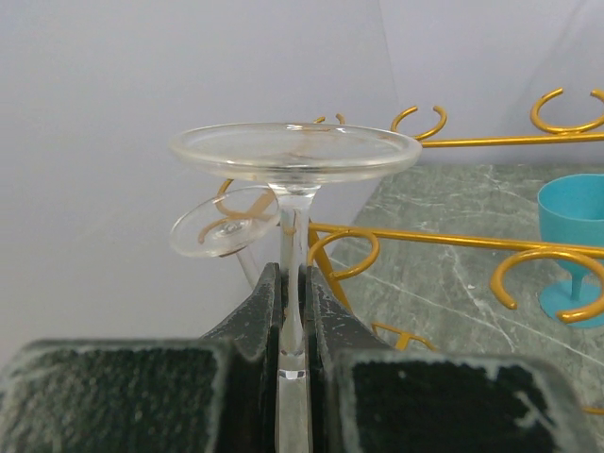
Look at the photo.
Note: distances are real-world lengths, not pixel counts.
distance from the point at x=184, y=51 to the point at x=348, y=327 is roughly 0.41m
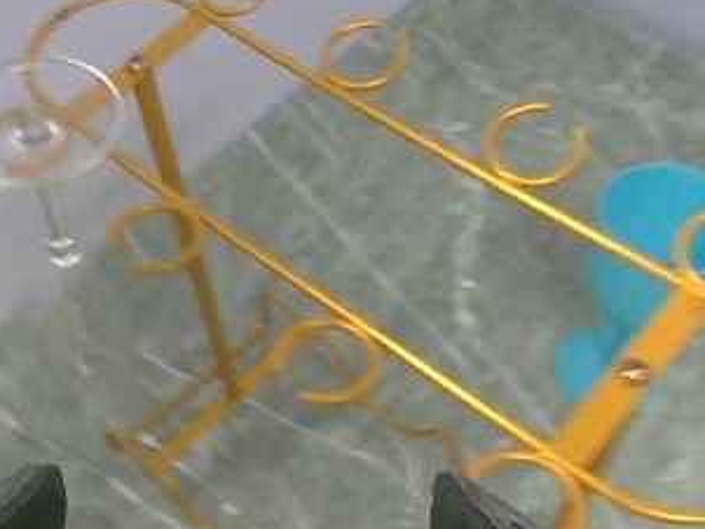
distance from the point at x=247, y=66 to the point at x=537, y=303 is roughly 0.31m
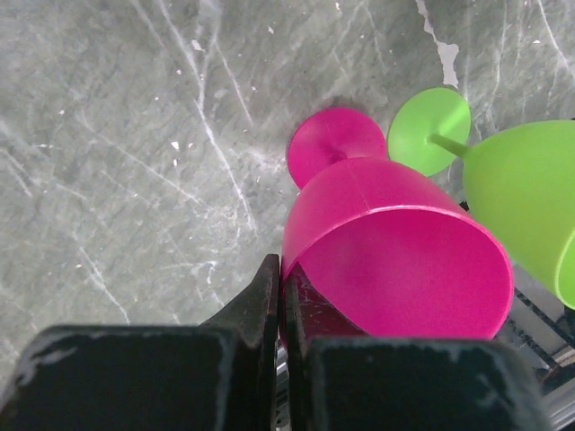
distance from the point at x=180, y=142 to the point at x=478, y=86 is roughly 0.24m
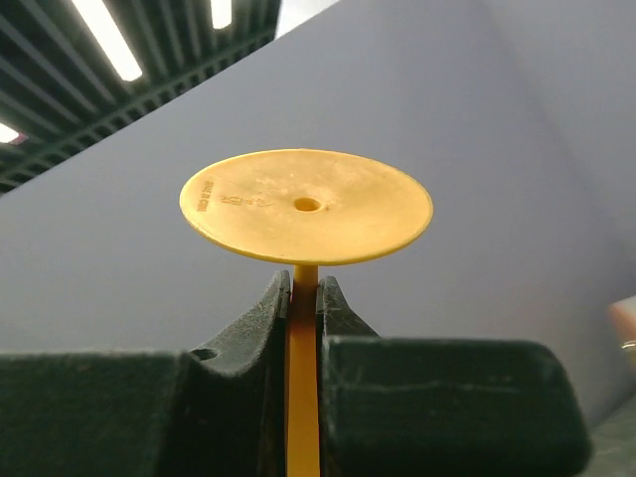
distance from the point at x=39, y=77 to the point at x=21, y=294 is roughly 2.32m
